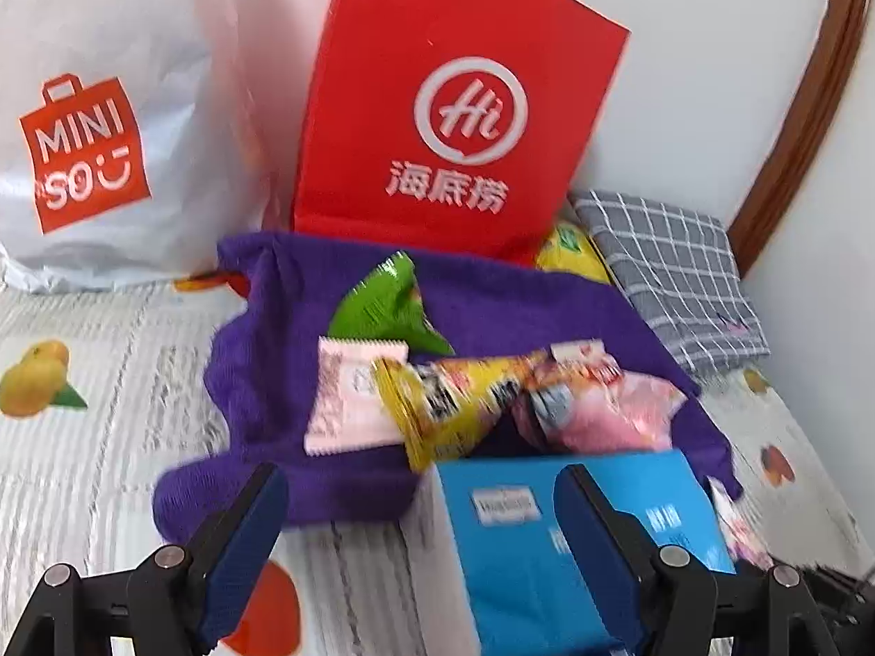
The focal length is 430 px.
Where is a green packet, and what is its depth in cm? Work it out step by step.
Position in the image: (384, 306)
Edges: (391, 339), (404, 253)
Span in pixels = sqrt((404 - 391)**2 + (339 - 253)**2) = 87 px
True span ~ 5.4 cm
Depth = focal length * true span / span in pixels = 430 * 5.4 / 87 = 26.7 cm
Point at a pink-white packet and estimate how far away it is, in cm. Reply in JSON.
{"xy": [349, 415], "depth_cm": 22.0}
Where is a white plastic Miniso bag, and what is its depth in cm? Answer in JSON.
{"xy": [106, 149], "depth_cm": 18.7}
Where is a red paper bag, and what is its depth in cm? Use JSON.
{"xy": [461, 80], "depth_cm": 25.1}
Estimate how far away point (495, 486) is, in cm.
16.1
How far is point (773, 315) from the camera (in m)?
0.543
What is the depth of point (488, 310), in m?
0.353
